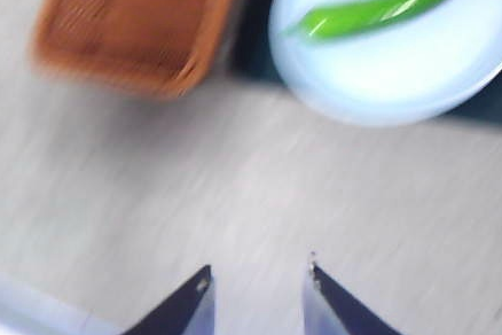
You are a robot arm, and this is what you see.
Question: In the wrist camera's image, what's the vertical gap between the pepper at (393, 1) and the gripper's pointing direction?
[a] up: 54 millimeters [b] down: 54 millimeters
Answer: a

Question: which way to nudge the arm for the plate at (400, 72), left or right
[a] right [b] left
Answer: a

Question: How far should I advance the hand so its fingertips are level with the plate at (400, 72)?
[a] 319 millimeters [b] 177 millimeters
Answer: a

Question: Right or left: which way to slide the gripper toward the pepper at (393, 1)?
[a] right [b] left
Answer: a

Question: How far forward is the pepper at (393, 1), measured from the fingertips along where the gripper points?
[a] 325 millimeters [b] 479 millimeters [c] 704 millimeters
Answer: a

